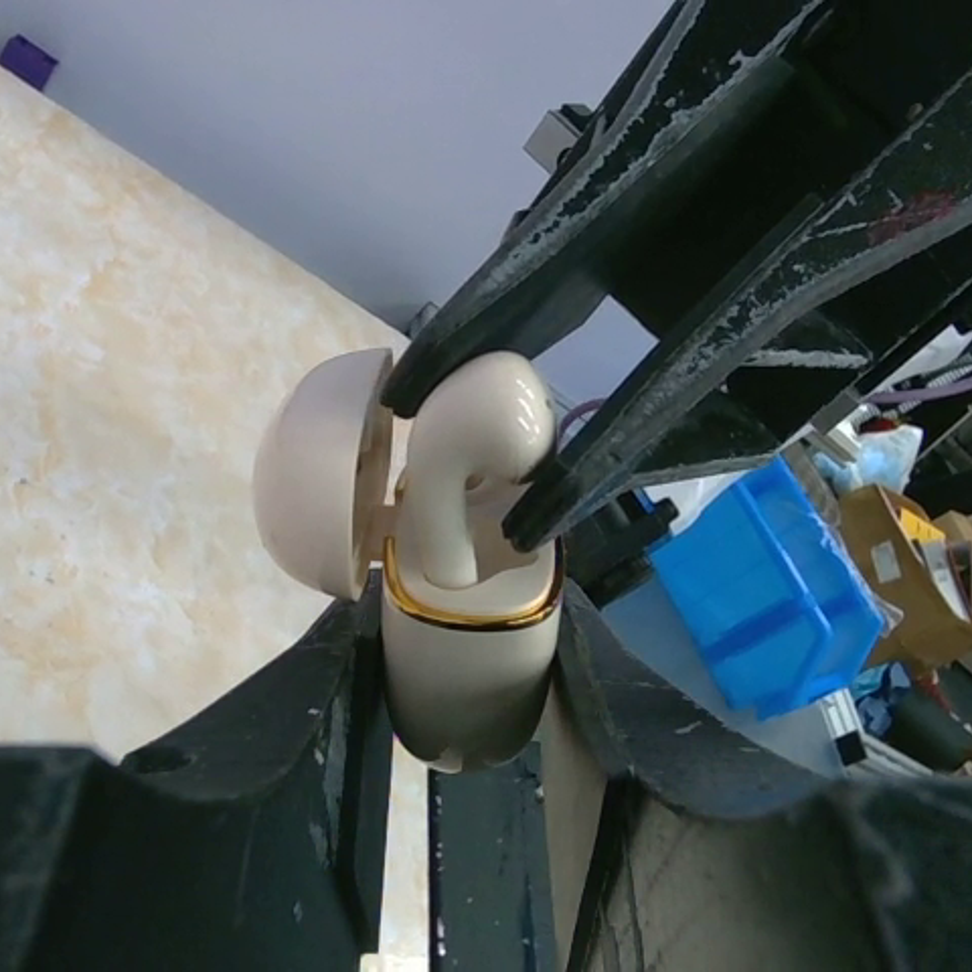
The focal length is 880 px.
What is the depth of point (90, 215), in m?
0.55
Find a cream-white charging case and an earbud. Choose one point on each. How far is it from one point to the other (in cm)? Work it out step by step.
Cream-white charging case: pixel (470, 638), depth ≈ 9.8 cm
Earbud: pixel (482, 436), depth ≈ 9.2 cm
Difference across the image ≈ 2.2 cm
Depth difference = 9.8 − 9.2 = 0.6 cm
Straight-line distance = √(difference across the image² + depth difference²) = √(2.2² + 0.6²) = 2.3 cm
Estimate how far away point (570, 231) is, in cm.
10.1
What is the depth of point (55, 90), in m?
0.65
